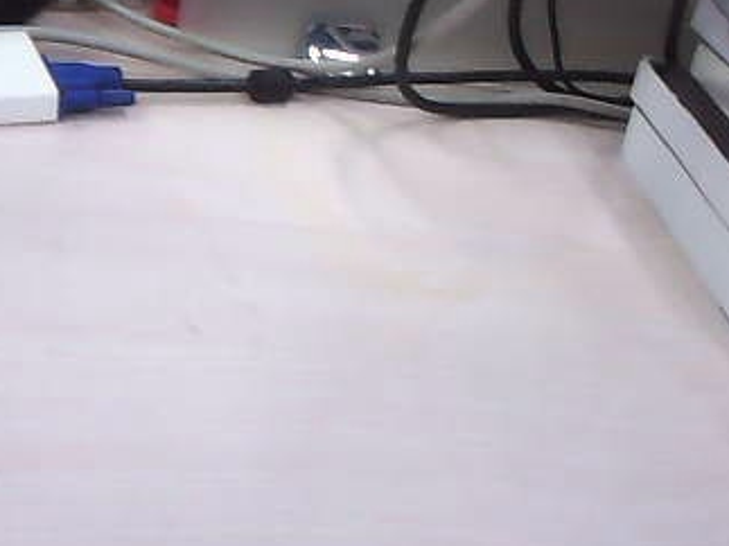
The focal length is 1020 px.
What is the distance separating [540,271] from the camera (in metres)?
0.425

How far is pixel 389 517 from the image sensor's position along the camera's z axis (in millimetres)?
297

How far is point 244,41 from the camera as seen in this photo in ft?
1.747

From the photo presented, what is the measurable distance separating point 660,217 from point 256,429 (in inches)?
10.05

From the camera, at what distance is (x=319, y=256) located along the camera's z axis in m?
0.397

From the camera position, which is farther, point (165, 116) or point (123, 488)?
point (165, 116)

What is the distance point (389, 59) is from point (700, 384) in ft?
0.772

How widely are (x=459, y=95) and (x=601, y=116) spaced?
0.083 meters

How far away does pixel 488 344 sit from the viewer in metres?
0.377

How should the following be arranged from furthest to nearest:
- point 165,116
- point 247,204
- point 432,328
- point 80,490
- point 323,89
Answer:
point 323,89, point 165,116, point 247,204, point 432,328, point 80,490

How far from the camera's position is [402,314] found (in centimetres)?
37.9

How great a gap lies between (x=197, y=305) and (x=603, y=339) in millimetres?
155

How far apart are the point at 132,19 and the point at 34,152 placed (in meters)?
0.142

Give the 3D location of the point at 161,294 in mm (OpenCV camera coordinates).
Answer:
(-71, 8, 355)

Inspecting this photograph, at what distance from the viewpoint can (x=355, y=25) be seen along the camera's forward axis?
21.07 inches

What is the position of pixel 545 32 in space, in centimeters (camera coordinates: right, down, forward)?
(9.5, -12.7, 54.4)

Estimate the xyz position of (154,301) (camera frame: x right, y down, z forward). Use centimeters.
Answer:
(-7.3, 1.0, 35.1)

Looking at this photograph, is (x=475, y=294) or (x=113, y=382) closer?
(x=113, y=382)

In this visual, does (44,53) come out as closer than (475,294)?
No

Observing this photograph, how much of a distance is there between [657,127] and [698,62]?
4.0cm

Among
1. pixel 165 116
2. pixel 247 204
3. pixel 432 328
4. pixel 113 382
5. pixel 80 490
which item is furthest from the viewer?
pixel 165 116

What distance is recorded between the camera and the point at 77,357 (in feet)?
1.048

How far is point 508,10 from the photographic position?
0.529 meters
